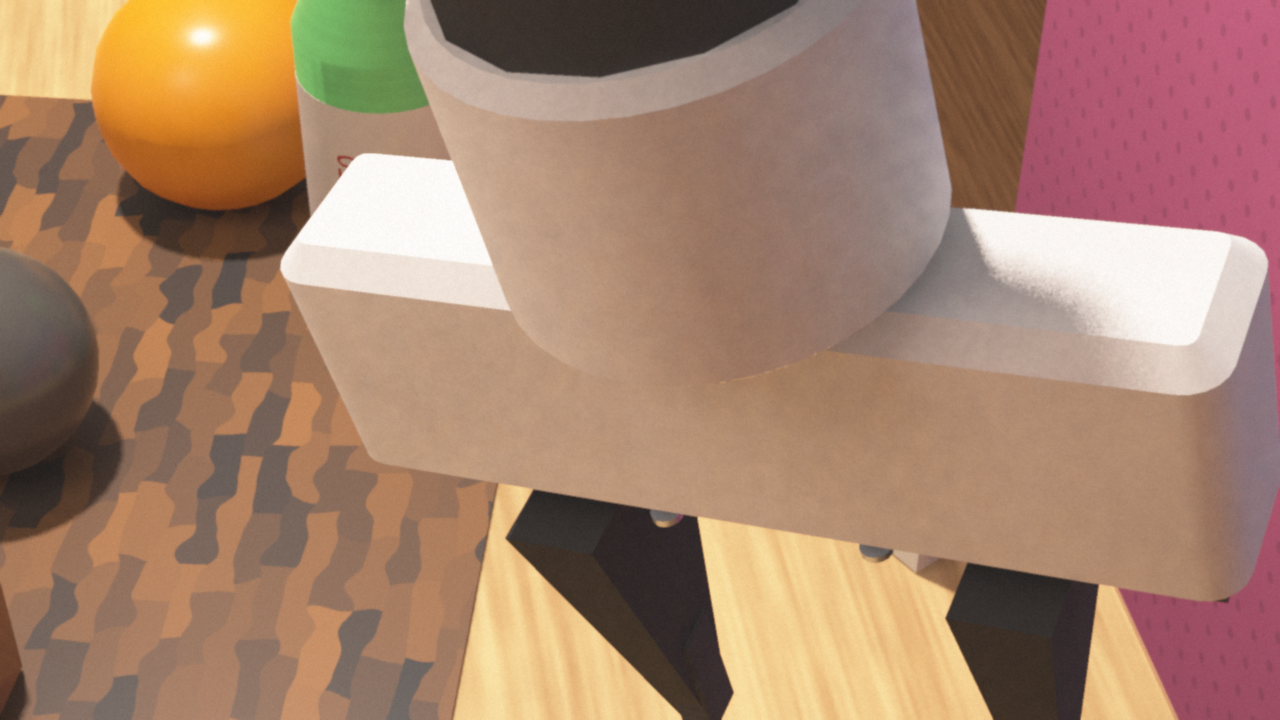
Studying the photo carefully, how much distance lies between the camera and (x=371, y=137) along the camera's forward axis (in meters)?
0.628

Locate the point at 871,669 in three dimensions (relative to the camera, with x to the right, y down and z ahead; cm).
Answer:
(6.2, 8.4, 58.8)

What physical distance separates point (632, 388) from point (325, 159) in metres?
0.353

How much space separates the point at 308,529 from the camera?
62.3cm

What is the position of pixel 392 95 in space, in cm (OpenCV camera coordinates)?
(-7.0, -7.5, 61.9)

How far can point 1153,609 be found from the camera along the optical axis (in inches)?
40.40

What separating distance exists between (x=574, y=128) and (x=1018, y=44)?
1944 millimetres

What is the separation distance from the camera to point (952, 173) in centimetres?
196.9

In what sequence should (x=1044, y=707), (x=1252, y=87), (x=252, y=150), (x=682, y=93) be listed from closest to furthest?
(x=682, y=93)
(x=1044, y=707)
(x=252, y=150)
(x=1252, y=87)

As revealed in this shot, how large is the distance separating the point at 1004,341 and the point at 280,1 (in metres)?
0.478

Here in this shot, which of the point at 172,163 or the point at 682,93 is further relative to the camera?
the point at 172,163

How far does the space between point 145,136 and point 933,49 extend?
1516 mm

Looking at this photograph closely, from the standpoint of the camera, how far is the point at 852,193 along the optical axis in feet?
0.858

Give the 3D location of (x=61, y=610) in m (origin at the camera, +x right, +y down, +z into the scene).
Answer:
(-0.159, 0.069, 0.599)

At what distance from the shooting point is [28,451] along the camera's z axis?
0.614 metres

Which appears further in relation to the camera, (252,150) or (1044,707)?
(252,150)

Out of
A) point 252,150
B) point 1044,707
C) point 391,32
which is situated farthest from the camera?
point 252,150

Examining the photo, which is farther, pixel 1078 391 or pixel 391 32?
pixel 391 32

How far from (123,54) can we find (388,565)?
19.9 cm

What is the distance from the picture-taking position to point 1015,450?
28.2 centimetres

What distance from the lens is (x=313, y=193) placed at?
0.658 m

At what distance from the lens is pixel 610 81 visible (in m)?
0.245

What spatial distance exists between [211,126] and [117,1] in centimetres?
17.9
